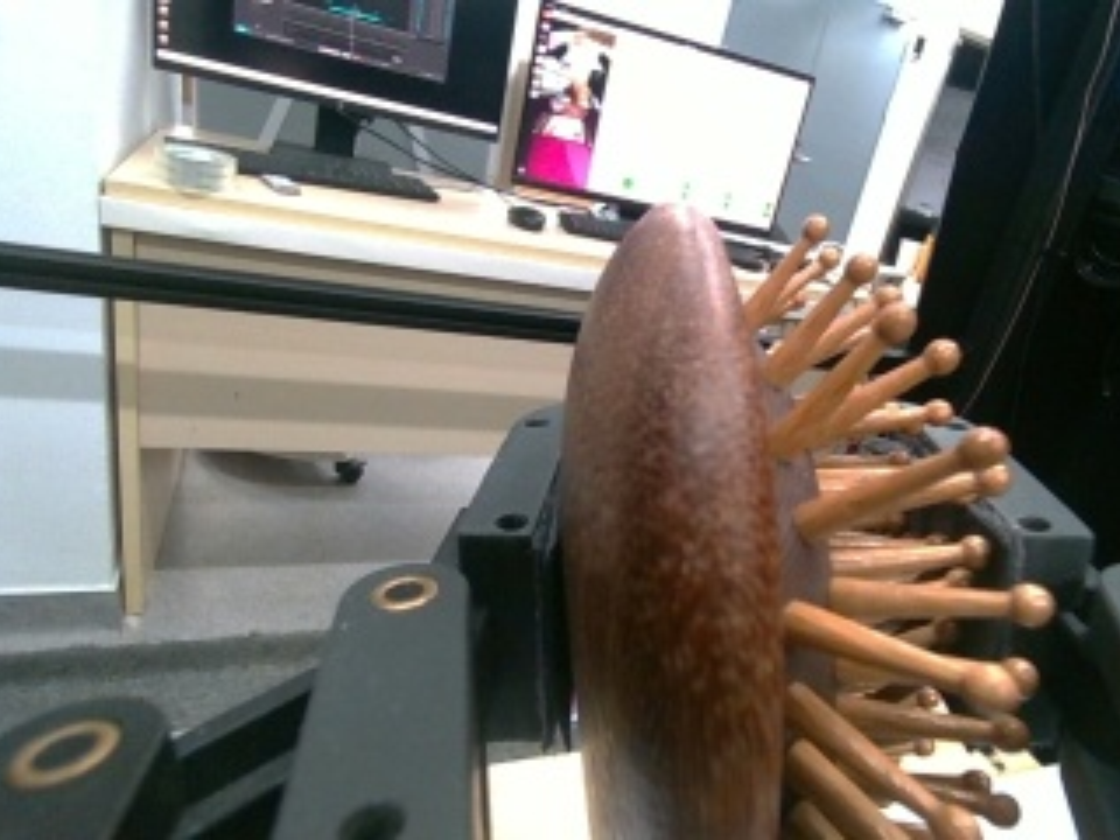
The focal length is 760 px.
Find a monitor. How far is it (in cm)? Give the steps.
Position in the image: (659, 124)
Edges: (528, 91), (788, 162)
Size in pixels = √((788 - 528)² + (162 - 91)²) = 270 px
Real size ≈ 59.9 cm
Distance from the camera = focal length · real size / size in pixels = 760 · 59.9 / 270 = 168.6 cm
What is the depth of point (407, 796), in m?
0.052
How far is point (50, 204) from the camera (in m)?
1.013
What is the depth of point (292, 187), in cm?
125.4
